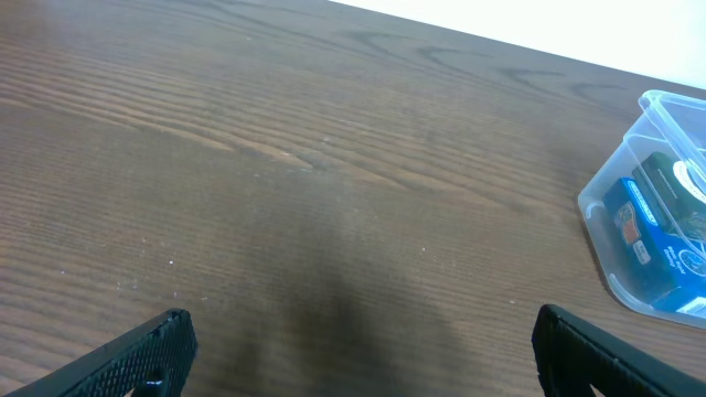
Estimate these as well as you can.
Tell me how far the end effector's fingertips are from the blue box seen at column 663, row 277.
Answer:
22.2cm
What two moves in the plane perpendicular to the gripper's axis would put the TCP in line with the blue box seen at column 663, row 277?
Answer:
18.6cm right; 6.4cm down
